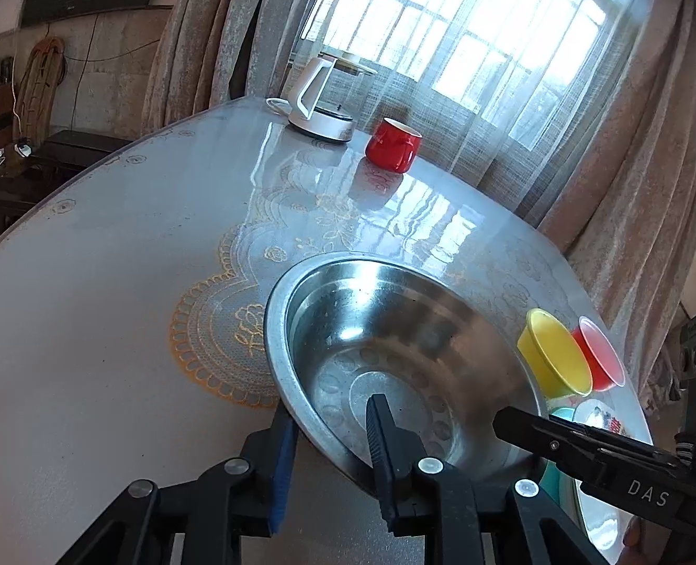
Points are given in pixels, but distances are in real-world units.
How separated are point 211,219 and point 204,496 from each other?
25.8 centimetres

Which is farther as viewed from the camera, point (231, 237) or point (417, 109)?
point (417, 109)

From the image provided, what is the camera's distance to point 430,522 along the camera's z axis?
0.203 ft

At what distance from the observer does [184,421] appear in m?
0.143

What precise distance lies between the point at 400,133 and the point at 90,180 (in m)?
0.481

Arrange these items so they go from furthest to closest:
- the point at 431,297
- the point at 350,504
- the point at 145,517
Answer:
the point at 431,297, the point at 350,504, the point at 145,517

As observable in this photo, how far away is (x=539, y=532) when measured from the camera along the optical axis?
4.6 centimetres

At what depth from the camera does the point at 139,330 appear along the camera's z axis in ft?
0.553

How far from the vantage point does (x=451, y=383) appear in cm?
21.3

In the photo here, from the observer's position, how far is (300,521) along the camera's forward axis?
0.128 metres

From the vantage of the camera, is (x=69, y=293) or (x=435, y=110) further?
(x=435, y=110)

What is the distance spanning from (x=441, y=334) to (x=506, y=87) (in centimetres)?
107.4

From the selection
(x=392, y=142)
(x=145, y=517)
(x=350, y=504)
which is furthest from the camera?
(x=392, y=142)

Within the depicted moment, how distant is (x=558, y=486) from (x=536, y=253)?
0.611m

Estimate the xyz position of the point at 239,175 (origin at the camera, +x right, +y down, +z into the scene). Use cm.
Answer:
(-12.7, -13.1, 35.6)

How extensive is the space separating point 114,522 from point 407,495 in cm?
7.4

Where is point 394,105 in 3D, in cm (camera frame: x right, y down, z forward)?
(16.2, -60.7, 97.4)

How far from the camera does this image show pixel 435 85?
0.939 metres

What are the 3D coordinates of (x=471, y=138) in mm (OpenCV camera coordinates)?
(424, -501, 969)

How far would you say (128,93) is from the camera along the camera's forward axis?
0.934 meters

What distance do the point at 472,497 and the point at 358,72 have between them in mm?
634

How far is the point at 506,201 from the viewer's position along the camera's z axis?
106.9 cm

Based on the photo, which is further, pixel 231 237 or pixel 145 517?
pixel 231 237
